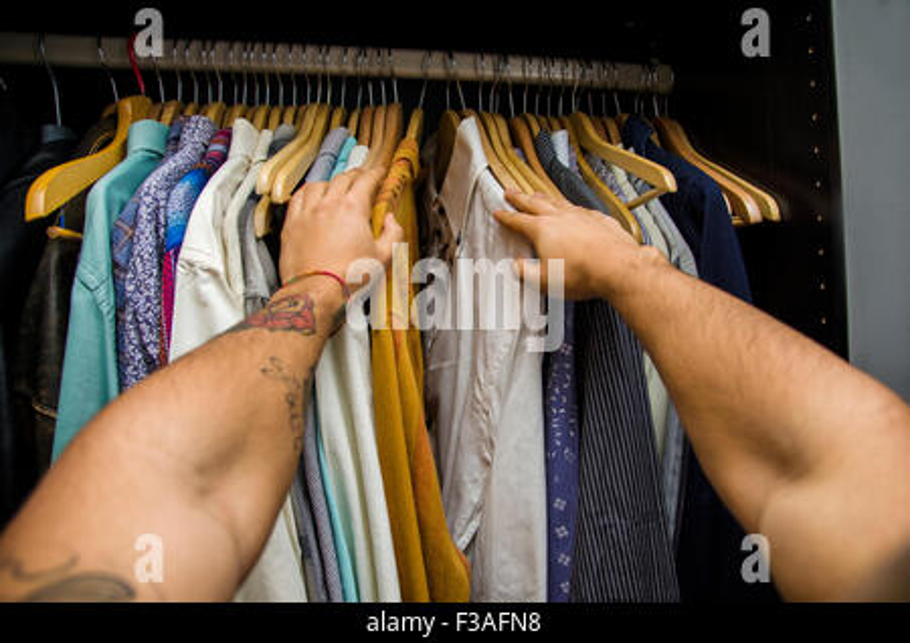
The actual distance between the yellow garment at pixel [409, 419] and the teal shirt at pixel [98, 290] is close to 44.3 centimeters.
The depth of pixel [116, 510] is 46.6 centimeters.
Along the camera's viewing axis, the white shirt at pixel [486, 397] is 77.8 centimeters out.
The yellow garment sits 75.8 centimeters from the camera.
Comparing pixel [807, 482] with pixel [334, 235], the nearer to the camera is pixel [807, 482].
